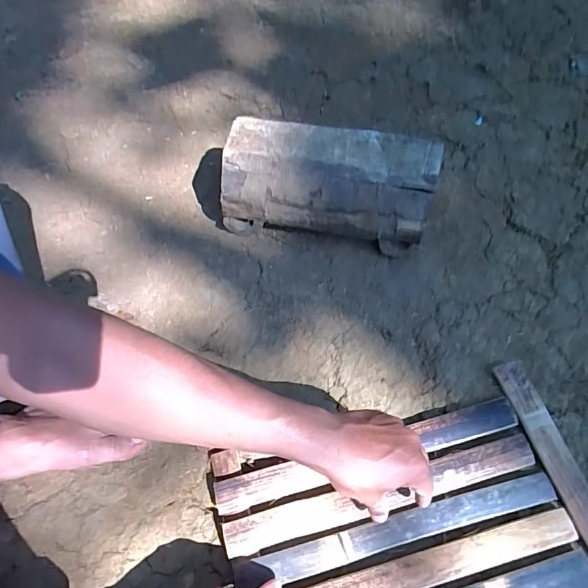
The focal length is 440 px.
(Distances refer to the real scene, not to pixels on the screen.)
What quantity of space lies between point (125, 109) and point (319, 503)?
0.79 meters

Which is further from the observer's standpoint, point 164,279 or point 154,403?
point 164,279

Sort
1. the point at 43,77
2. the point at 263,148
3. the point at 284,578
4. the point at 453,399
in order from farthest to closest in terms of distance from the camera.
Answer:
the point at 43,77 > the point at 263,148 > the point at 453,399 > the point at 284,578

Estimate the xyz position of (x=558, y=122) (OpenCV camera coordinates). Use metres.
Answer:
(0.439, -0.279, 0.765)

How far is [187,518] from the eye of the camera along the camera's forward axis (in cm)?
47.2

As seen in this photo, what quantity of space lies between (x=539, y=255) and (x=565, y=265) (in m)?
0.04

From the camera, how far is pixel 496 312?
1.952ft

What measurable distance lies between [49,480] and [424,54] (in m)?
0.93

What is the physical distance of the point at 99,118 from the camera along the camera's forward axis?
2.813ft

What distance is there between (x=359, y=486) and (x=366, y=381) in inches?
7.64

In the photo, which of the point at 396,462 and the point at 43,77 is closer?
the point at 396,462

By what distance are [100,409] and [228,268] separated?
0.37 m

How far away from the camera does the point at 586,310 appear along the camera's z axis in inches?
23.10

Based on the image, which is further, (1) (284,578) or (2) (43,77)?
(2) (43,77)

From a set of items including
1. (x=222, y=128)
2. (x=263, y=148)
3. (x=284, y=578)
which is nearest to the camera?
(x=284, y=578)

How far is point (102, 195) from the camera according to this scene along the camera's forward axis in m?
0.75

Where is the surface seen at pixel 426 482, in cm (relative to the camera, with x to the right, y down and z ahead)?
(12.0, 17.1, 37.7)

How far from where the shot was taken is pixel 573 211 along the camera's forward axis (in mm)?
671

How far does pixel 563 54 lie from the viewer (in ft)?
2.82

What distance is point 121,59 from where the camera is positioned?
38.48 inches

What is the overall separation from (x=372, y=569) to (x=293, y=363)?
0.25m

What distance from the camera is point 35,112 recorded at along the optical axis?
2.927 feet

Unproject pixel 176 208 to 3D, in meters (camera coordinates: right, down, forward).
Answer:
(-0.192, -0.135, 0.737)
